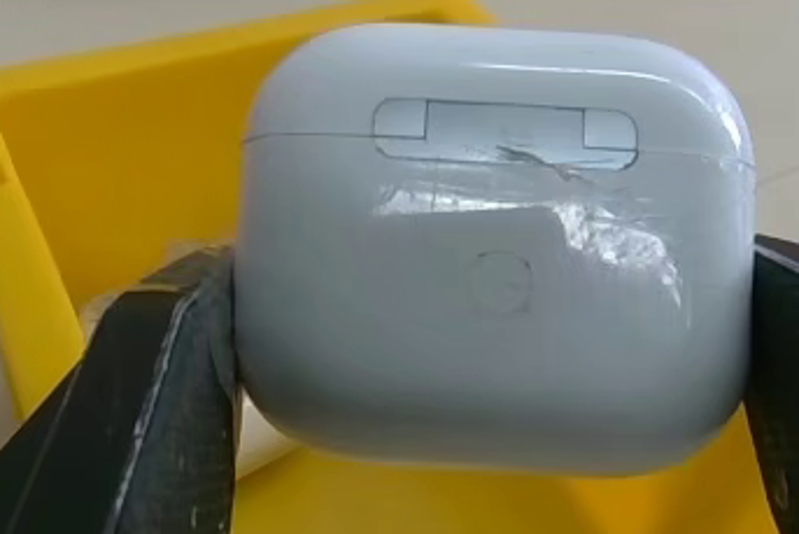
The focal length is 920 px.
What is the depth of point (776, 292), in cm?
8.7
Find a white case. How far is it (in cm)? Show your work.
Pixel: (495, 246)
Edge pixels: (241, 233), (751, 264)
Apparent size = sqrt((751 - 241)**2 + (264 - 233)**2) = 511 px
True size ~ 5.0 cm
Distance = focal length * true size / apparent size = 920 * 5.0 / 511 = 9.0 cm
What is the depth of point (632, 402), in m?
0.085
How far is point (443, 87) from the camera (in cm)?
9.3
